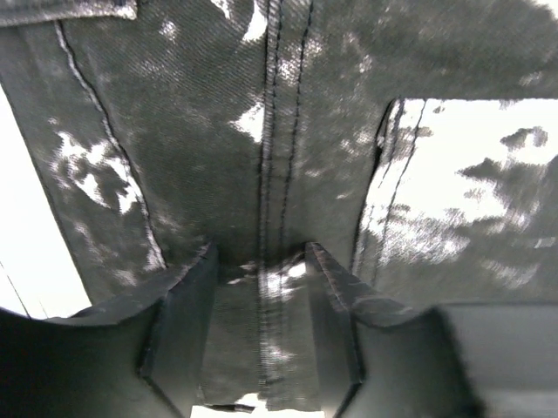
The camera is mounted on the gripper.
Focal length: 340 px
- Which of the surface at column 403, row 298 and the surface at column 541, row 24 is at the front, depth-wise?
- the surface at column 541, row 24
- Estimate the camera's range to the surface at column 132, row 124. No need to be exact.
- 12 cm
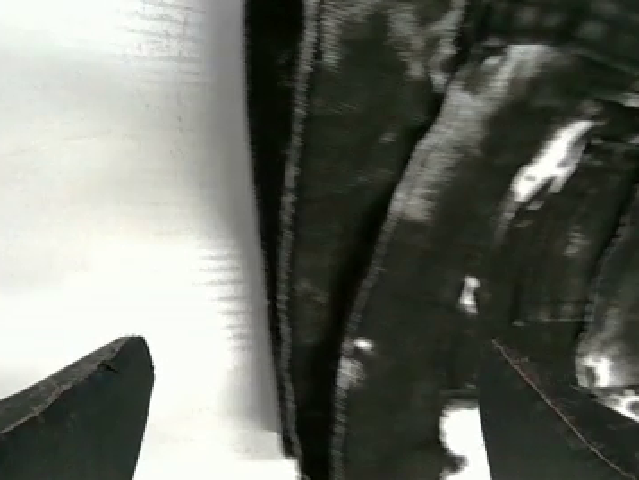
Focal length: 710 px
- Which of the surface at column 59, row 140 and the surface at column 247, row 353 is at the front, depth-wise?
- the surface at column 59, row 140
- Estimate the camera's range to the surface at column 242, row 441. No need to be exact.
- 23 cm
